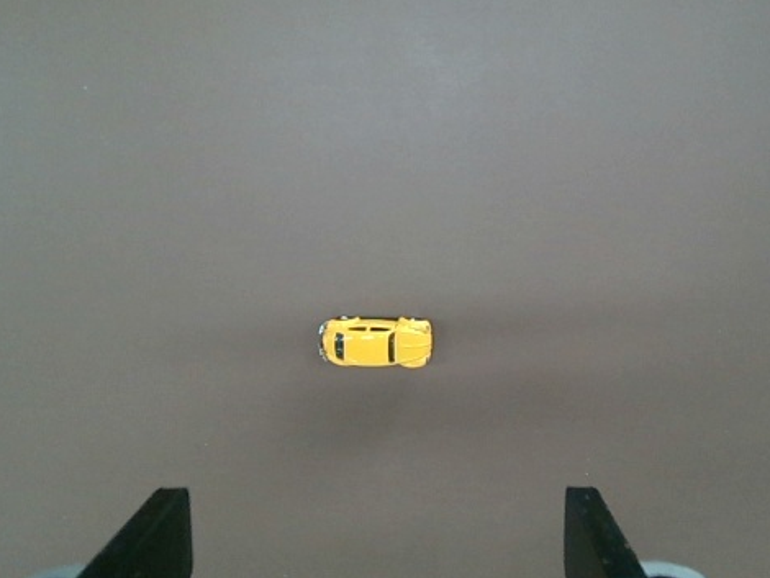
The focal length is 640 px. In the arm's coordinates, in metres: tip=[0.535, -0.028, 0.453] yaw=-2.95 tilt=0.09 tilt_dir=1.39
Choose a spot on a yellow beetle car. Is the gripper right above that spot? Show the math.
Yellow beetle car: at (369, 341)
Spot straight below the gripper: (424, 240)
Gap right in the picture ≈ -0.052 m
Gap up in the picture ≈ -0.090 m
Picture right, in the arm's axes = (cos(yaw), sin(yaw)) = (cos(-2.95), sin(-2.95)) = (-0.982, -0.190)
Picture up, in the arm's axes = (-sin(yaw), cos(yaw)) = (0.190, -0.982)
Move = gap right × picture right + gap up × picture up = -0.052 × (-0.982, -0.190) + (-0.090) × (0.190, -0.982) = (0.034, 0.098) m
New position = tip + move = (0.535, -0.028) + (0.034, 0.098) = (0.569, 0.070) m
Distance to move = √(0.034² + 0.098²) = 0.104 m
Lined up (within 0.02 m)? 0.104 ≥ 0.02, so no
